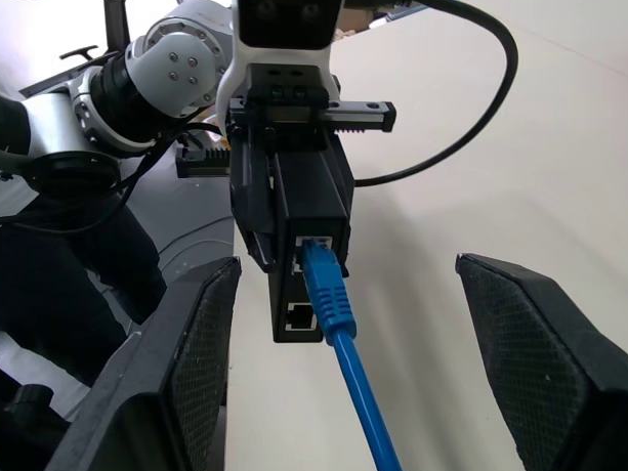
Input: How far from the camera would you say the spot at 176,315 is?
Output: The depth is 6.9cm.
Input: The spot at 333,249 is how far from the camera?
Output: 13.5cm or so.
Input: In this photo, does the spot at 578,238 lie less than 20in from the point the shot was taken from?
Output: Yes.
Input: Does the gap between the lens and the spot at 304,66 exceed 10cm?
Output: Yes.
